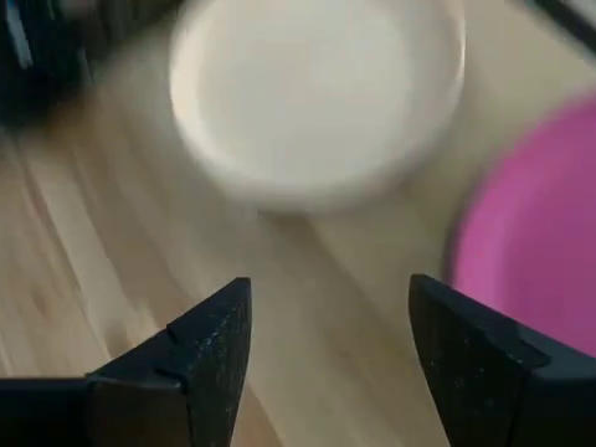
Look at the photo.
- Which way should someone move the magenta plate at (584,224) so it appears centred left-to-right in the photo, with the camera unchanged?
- left
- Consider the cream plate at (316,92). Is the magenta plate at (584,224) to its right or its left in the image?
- right
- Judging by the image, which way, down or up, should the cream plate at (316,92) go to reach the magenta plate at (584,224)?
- down
